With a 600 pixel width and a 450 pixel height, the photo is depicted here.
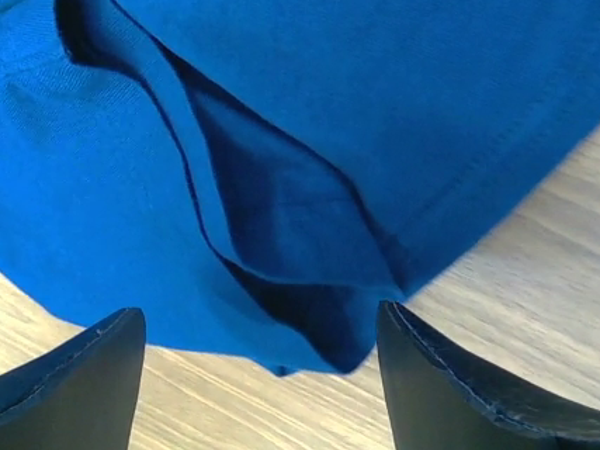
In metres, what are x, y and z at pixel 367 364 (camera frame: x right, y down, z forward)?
(0.025, 0.051, 0.204)

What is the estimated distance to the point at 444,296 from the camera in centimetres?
17.6

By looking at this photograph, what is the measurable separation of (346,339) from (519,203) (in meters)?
0.073

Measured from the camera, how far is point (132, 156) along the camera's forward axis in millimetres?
181

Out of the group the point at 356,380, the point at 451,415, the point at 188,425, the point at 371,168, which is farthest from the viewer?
the point at 188,425

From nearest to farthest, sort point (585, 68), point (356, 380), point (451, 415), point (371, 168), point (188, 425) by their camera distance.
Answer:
1. point (451, 415)
2. point (585, 68)
3. point (371, 168)
4. point (356, 380)
5. point (188, 425)

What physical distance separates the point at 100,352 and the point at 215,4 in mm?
94

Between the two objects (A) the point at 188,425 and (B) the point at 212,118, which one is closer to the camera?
(B) the point at 212,118

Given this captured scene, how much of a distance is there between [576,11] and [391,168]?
0.189 ft

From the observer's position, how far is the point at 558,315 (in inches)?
6.56

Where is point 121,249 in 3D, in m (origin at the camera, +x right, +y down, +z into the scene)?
(-0.066, 0.009, 0.201)

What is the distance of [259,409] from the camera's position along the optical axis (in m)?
0.241

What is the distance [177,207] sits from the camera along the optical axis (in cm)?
18.4

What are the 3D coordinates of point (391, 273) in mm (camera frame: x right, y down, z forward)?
(28, 15, 172)

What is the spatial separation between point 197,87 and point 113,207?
0.188 feet

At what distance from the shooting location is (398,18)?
0.447 ft

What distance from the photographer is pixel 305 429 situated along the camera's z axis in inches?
9.38

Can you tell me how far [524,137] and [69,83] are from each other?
5.25 inches

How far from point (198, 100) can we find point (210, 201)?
31 mm

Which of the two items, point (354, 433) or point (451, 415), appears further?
point (354, 433)

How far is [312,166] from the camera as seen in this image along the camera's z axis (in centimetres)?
16.6

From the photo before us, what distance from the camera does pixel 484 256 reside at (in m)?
0.164

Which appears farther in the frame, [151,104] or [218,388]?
[218,388]
